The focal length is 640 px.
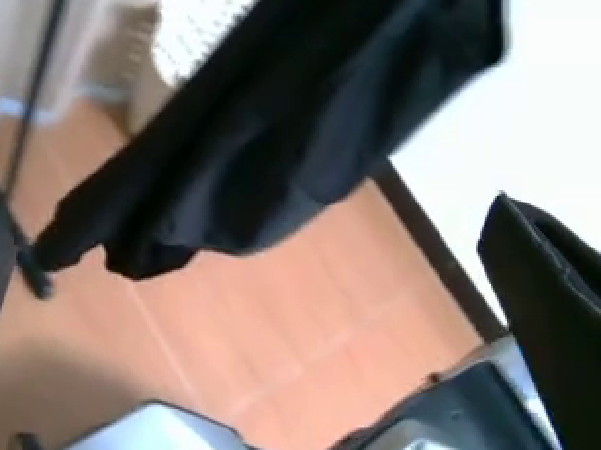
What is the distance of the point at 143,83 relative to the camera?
1385 mm

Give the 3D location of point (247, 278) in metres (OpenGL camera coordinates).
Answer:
(-0.128, -0.125, -1.497)

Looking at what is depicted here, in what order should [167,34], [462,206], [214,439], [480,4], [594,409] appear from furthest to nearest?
[462,206], [167,34], [214,439], [480,4], [594,409]

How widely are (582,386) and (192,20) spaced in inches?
58.22

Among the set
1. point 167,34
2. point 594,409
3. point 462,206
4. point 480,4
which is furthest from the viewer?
point 462,206

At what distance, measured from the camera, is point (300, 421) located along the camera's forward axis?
1405 mm

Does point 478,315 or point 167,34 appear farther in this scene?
point 478,315

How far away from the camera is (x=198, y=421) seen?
3.360 feet

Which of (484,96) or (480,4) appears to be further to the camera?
(484,96)

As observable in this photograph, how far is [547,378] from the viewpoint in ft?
0.465

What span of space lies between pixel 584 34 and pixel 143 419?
44.49 inches

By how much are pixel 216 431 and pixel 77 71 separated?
32.08 inches

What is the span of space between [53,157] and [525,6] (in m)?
1.064

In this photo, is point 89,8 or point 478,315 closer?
point 89,8

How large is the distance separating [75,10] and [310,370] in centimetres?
91.2

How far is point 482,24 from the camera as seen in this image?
1.342 ft

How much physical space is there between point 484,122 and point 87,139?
93.3 centimetres

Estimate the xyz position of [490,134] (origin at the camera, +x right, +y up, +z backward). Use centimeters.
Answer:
(43.5, 21.3, -159.2)

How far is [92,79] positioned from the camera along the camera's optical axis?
1.463 m

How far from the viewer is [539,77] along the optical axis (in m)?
1.470

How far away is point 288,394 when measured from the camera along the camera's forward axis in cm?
141.8

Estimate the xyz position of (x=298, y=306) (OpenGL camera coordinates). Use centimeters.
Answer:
(-1.1, -19.3, -154.0)

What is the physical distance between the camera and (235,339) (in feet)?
4.625
